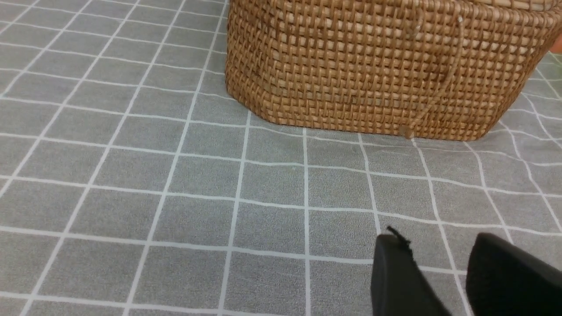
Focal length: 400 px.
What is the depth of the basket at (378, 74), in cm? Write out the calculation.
True span ≈ 24.9 cm
Edge pixels: (225, 70), (533, 70)
Span in the image = 533 - 225 = 308 px
Distance = focal length · true span / span in the image = 400 · 24.9 / 308 = 32.3 cm
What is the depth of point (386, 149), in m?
0.328
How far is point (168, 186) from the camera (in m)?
0.268
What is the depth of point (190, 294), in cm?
21.7
